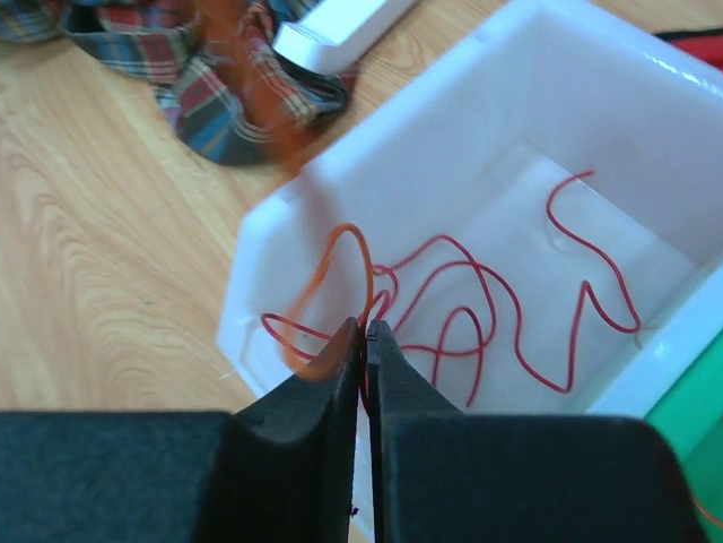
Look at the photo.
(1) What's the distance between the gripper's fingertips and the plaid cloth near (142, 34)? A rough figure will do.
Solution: 0.24 meters
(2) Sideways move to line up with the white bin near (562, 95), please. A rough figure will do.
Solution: right 0.08 meters
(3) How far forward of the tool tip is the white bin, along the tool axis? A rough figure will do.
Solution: 0.11 meters
